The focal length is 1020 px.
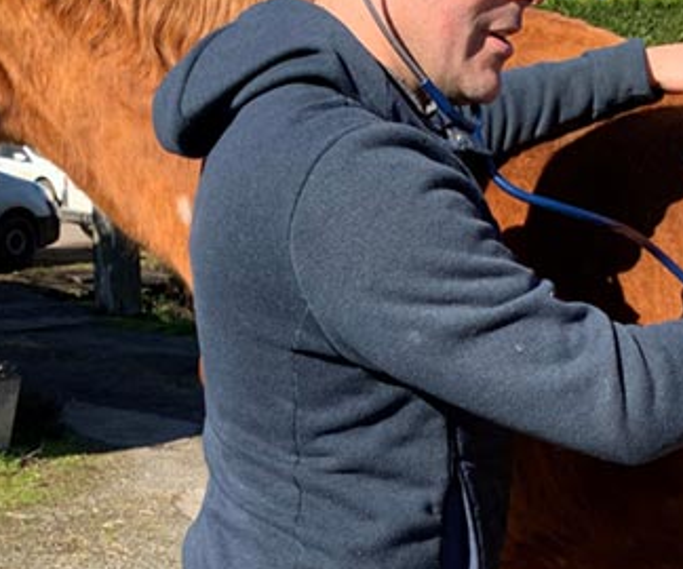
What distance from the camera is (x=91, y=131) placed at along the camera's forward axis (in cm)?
248

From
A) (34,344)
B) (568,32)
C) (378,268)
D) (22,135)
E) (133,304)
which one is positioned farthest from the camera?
(133,304)

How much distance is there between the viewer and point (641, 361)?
1126 millimetres

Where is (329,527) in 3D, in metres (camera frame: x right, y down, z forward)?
(-0.01, 0.29, 1.25)

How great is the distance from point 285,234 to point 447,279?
0.61 ft

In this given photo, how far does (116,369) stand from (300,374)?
8.68 metres

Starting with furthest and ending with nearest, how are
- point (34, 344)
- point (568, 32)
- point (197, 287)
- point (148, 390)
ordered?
point (34, 344) > point (148, 390) > point (568, 32) > point (197, 287)

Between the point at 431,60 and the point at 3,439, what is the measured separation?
5784mm

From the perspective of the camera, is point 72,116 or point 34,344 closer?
point 72,116

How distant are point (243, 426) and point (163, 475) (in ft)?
17.4

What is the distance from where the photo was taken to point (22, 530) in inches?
215

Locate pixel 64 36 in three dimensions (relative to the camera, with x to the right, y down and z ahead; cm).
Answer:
(-67, -60, 244)

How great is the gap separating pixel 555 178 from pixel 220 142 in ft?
2.78

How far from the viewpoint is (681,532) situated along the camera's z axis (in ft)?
5.83

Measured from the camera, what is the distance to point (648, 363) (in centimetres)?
113

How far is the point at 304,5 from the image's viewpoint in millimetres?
1298

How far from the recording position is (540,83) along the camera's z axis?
6.15 ft

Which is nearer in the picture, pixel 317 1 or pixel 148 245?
pixel 317 1

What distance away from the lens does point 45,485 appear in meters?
6.12

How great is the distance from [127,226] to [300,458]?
58.2 inches

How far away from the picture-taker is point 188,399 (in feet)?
28.1

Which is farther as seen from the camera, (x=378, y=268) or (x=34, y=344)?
(x=34, y=344)

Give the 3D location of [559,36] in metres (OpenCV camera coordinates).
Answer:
(0.49, -0.55, 2.22)
